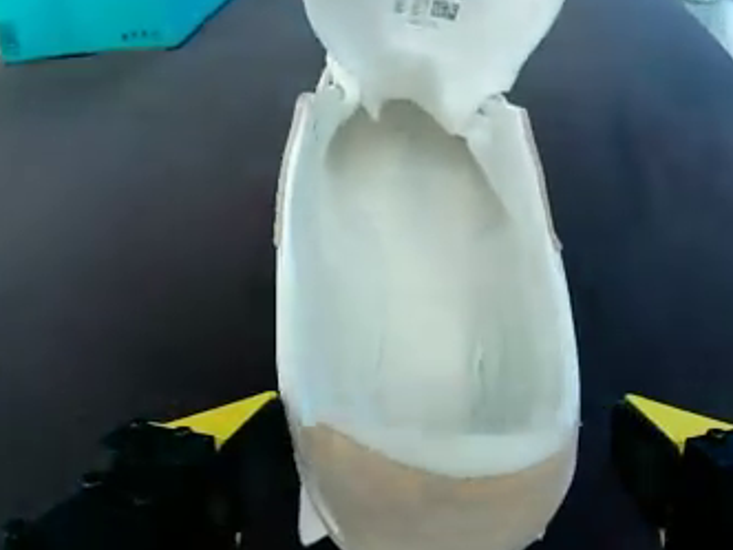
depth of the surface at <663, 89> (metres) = 0.351
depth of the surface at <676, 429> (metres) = 0.075
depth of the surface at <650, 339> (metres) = 0.209
